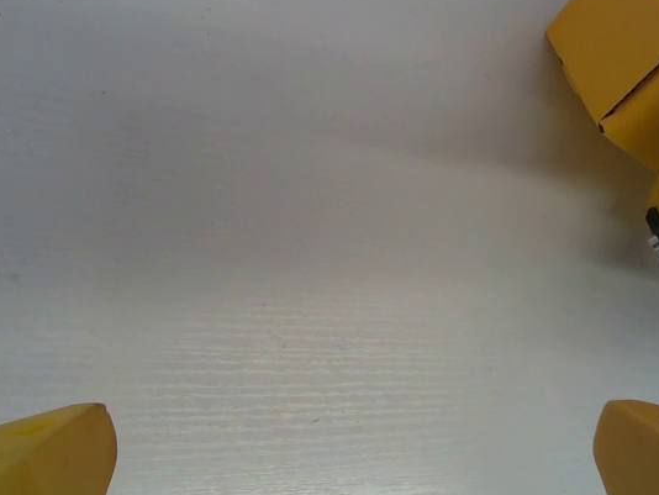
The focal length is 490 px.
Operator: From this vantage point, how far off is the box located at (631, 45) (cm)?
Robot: 17.6 centimeters
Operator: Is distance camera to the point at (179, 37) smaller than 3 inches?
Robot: No
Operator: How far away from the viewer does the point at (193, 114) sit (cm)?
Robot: 18.1 centimeters
